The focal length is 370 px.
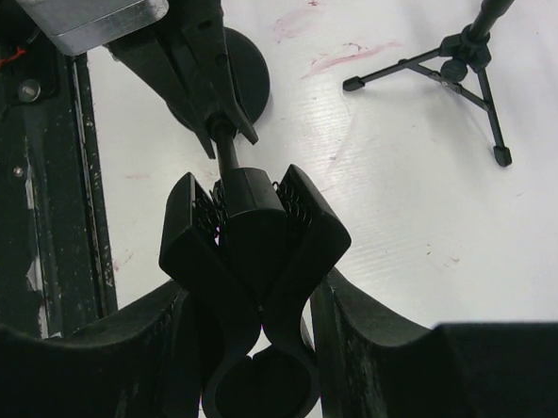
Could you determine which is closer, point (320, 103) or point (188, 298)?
point (188, 298)

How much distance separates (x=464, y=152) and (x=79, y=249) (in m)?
0.44

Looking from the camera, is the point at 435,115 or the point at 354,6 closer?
the point at 435,115

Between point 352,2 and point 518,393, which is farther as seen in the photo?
point 352,2

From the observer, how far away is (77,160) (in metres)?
0.44

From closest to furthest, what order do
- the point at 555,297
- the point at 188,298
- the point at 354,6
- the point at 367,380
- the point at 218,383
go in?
the point at 367,380 < the point at 188,298 < the point at 218,383 < the point at 555,297 < the point at 354,6

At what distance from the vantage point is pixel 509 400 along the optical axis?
30 millimetres

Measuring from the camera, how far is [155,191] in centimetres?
42.1

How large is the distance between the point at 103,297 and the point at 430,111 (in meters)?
0.41

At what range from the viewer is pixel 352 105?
402 mm

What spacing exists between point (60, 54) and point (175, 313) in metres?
0.50

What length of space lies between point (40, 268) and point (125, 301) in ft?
0.38

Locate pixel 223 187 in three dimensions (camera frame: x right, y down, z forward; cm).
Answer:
(-1.9, -0.7, 13.1)

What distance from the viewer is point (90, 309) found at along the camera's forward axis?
16.27 inches

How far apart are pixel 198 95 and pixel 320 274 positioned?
0.525 feet

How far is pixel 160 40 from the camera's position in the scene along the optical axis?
0.19m

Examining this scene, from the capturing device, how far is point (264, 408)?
136mm

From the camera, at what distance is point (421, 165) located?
1.255 feet

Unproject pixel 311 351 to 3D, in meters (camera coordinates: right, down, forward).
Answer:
(0.012, 0.051, 0.132)

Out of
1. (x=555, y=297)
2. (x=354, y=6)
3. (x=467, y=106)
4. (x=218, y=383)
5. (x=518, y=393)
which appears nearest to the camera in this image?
(x=518, y=393)

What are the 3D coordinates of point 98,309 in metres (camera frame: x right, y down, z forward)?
(-0.204, 0.113, 0.413)

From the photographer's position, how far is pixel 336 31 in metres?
0.42
